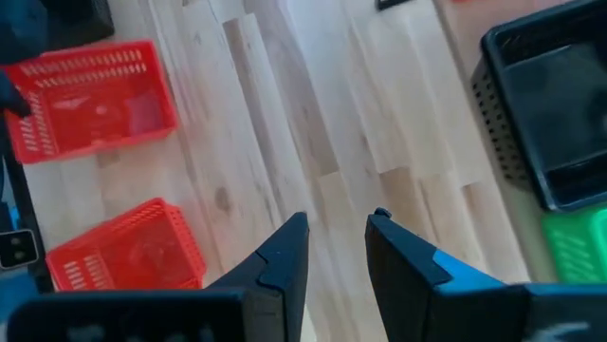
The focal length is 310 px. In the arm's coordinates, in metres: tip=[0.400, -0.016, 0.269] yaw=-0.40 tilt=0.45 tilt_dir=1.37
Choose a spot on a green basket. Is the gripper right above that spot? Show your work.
Green basket: pixel (576, 229)
Spot straight below the gripper: (337, 204)
Offset right in the image ≈ 0.141 m
Offset up in the image ≈ -0.009 m
Image right, in the arm's axes = (cos(yaw), sin(yaw)) = (cos(-0.40), sin(-0.40)) = (0.921, -0.389)
Image up, in the arm's axes = (-sin(yaw), cos(yaw)) = (0.389, 0.921)
Move = offset right · image right + offset up · image up = 0.141 · (0.921, -0.389) + (-0.009) · (0.389, 0.921) = (0.126, -0.063) m
Target = tip + move = (0.400, -0.016) + (0.126, -0.063) = (0.526, -0.079) m
Distance to move = √(0.126² + (-0.063)²) = 0.141 m
Lined up (within 0.02 m)? 0.141 ≥ 0.02, so no
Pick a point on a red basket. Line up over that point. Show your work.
Red basket: pixel (136, 255)
Spot straight below the gripper: (337, 204)
Offset right in the image ≈ -0.259 m
Offset up in the image ≈ -0.066 m
Image right, in the arm's axes = (cos(yaw), sin(yaw)) = (cos(-0.40), sin(-0.40)) = (0.921, -0.389)
Image up, in the arm's axes = (-sin(yaw), cos(yaw)) = (0.389, 0.921)
Move = offset right · image right + offset up · image up = -0.259 · (0.921, -0.389) + (-0.066) · (0.389, 0.921) = (-0.264, 0.040) m
Target = tip + move = (0.400, -0.016) + (-0.264, 0.040) = (0.136, 0.024) m
Distance to move = √((-0.264)² + 0.040²) = 0.267 m
Lined up before moving (within 0.02 m)? 0.267 ≥ 0.02, so no
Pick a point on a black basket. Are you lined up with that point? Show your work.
Black basket: pixel (541, 90)
Spot straight below the gripper: (337, 204)
Offset right in the image ≈ 0.153 m
Offset up in the image ≈ 0.090 m
Image right, in the arm's axes = (cos(yaw), sin(yaw)) = (cos(-0.40), sin(-0.40)) = (0.921, -0.389)
Image up, in the arm's axes = (-sin(yaw), cos(yaw)) = (0.389, 0.921)
Move = offset right · image right + offset up · image up = 0.153 · (0.921, -0.389) + 0.090 · (0.389, 0.921) = (0.176, 0.023) m
Target = tip + move = (0.400, -0.016) + (0.176, 0.023) = (0.576, 0.007) m
Distance to move = √(0.176² + 0.023²) = 0.177 m
Lined up (within 0.02 m)? 0.177 ≥ 0.02, so no
